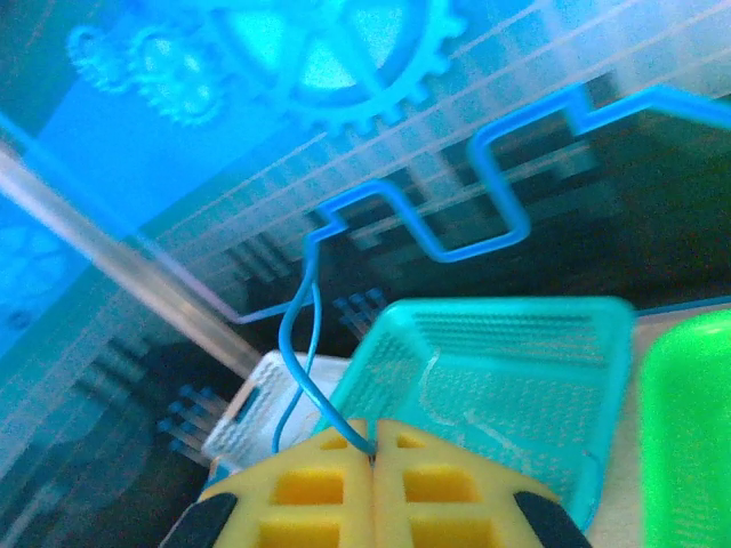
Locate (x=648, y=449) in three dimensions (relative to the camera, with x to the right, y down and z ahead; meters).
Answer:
(0.217, 0.132, 0.342)

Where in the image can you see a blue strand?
(286, 340)

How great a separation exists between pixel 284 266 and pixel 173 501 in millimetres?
488

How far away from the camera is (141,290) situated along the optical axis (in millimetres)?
835

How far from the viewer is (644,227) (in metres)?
0.473

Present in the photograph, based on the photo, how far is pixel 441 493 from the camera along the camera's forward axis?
7.2cm

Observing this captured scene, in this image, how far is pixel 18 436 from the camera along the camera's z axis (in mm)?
661

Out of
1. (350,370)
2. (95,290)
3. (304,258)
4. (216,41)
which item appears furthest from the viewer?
(95,290)

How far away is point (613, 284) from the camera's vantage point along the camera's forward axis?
1.769 feet

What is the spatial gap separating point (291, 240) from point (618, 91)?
1.461ft

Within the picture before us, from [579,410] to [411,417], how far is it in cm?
22.9

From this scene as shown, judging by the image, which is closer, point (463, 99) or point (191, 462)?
point (463, 99)

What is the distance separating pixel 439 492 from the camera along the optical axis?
0.238 ft

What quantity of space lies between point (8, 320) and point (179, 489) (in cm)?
40.9

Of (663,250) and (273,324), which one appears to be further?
(273,324)

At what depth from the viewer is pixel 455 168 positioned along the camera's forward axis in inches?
19.38

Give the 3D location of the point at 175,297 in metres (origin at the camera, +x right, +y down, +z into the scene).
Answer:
(-0.374, 0.037, 0.869)

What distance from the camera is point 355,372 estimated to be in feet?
2.048
